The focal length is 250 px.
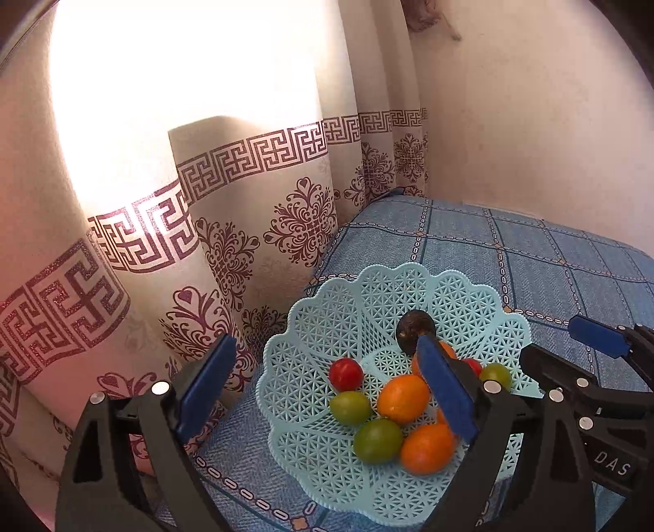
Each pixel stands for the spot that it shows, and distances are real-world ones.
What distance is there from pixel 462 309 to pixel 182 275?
9.52 inches

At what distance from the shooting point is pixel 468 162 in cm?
87.9

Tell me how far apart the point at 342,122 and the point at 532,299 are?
39.5cm

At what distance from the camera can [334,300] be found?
23.3 centimetres

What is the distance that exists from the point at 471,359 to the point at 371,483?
12.8 centimetres

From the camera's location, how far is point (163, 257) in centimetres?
14.3

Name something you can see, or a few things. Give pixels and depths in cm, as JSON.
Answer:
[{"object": "patterned cream curtain", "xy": [245, 228], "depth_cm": 33.7}, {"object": "light blue lattice basket", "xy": [310, 310], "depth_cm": 22.0}]

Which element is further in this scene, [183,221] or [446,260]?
[446,260]

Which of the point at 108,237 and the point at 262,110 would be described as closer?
the point at 108,237

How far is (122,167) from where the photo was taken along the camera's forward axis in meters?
0.11

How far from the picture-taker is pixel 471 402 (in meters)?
0.06

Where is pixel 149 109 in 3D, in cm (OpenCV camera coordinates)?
(-11.4, -10.4, 11.0)

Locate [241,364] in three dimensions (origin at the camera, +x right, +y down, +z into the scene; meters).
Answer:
(-0.080, 0.092, 0.221)

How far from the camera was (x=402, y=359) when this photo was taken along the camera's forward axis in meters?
0.21

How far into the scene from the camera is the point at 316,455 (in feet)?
0.45

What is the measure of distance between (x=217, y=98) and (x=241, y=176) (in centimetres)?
11.2

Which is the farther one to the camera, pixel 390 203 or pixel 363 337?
pixel 390 203

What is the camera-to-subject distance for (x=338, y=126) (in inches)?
15.12
